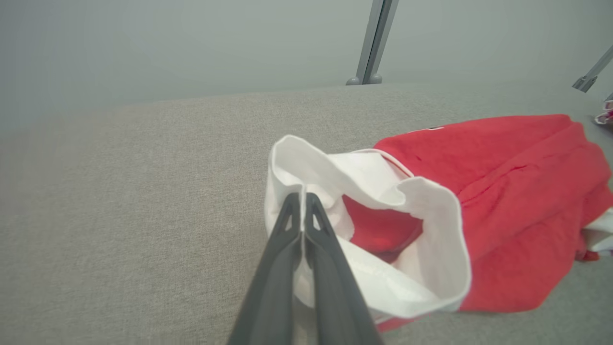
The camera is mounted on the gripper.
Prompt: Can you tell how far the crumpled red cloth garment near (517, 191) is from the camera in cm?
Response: 15.8

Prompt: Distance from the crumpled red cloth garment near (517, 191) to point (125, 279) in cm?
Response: 28.1

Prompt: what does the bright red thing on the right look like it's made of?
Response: soft fabric

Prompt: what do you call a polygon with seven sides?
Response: a heptagon

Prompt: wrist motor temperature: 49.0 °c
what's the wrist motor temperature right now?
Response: the wrist motor is at 49.0 °c.

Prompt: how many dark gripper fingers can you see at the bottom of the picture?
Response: there are two gripper fingers.

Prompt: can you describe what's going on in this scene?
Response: a gripper is reaching in from the bottom edge, right up against a crumpled white piece of material. a bunched-up red piece lies next to it on a flat grey surface, with a plain pale background and some metal supports behind.

